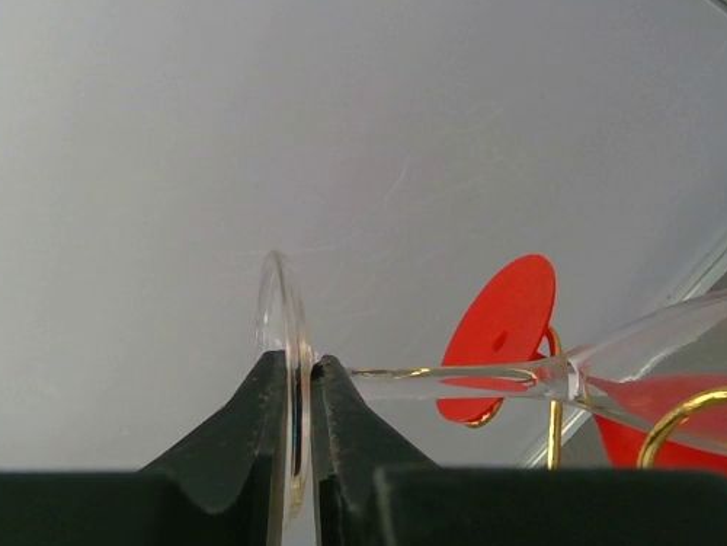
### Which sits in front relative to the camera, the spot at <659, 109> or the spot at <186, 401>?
spot at <659, 109>

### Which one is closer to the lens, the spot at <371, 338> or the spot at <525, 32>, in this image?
spot at <525, 32>

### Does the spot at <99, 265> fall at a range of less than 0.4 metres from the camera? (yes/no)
No.

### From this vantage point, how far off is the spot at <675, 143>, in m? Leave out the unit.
0.662

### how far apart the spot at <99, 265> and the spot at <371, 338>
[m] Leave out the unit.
0.313

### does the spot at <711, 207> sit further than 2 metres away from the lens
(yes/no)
No.

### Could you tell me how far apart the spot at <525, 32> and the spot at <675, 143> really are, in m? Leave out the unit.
0.197

